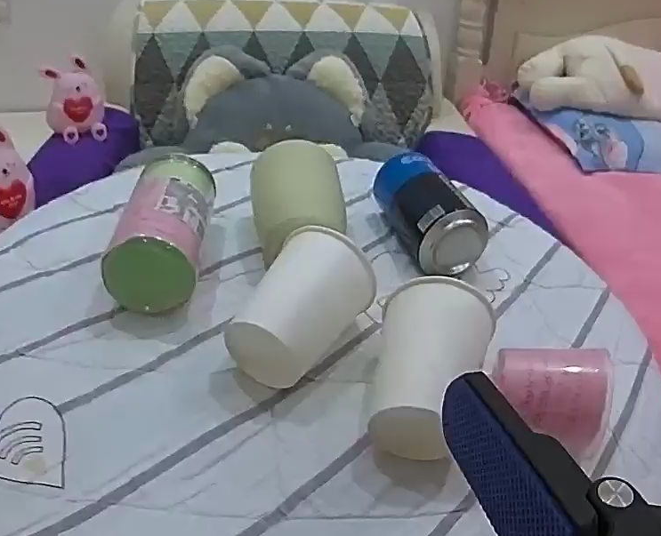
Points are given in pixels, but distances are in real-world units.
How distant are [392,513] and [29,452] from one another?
196 mm

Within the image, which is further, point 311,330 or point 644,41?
point 644,41

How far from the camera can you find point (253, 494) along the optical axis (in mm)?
267

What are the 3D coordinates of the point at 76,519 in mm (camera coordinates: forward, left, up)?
(232, 119, -129)

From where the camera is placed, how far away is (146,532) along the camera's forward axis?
0.773 feet

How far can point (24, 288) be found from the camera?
0.364 meters

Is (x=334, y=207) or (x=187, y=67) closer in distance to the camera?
(x=334, y=207)

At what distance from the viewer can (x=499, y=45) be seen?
1.295 meters

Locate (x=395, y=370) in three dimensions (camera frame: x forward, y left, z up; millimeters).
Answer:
(292, -36, -55)

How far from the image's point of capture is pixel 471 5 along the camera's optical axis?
1226 millimetres

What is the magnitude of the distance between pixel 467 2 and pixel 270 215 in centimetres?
108.8

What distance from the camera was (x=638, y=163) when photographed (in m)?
1.083

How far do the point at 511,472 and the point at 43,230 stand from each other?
0.446 meters

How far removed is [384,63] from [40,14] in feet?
2.848

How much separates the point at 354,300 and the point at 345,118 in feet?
2.552

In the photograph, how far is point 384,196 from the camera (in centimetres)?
48.5

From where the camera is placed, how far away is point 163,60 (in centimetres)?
106.6

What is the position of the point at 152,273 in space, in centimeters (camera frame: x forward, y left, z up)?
(34.9, 11.7, -0.4)

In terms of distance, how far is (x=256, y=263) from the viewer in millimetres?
436

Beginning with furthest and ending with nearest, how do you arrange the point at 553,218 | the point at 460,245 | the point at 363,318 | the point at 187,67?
the point at 187,67 → the point at 553,218 → the point at 460,245 → the point at 363,318

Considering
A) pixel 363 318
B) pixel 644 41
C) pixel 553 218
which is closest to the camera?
pixel 363 318

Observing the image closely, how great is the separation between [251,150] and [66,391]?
77.7cm

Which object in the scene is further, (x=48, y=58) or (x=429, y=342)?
(x=48, y=58)
